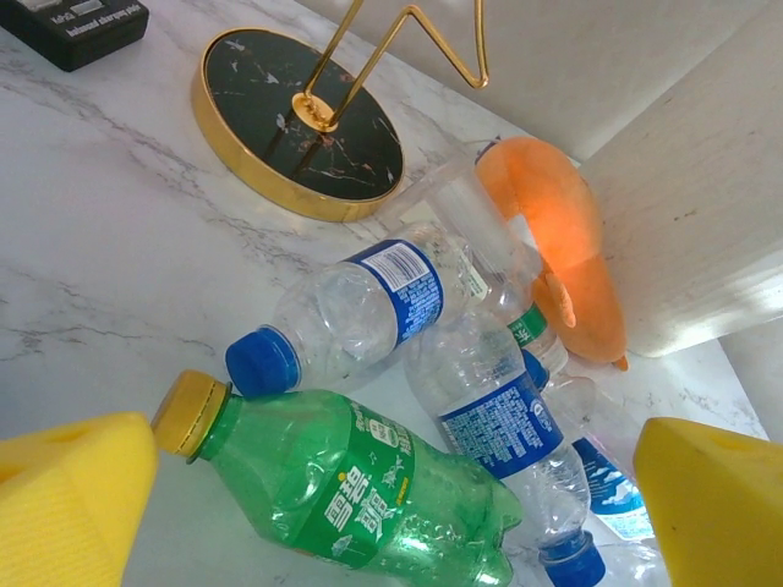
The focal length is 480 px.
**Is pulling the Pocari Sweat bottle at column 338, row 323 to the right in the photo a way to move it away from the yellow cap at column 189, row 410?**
yes

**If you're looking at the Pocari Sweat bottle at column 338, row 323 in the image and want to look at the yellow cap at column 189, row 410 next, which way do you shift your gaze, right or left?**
left

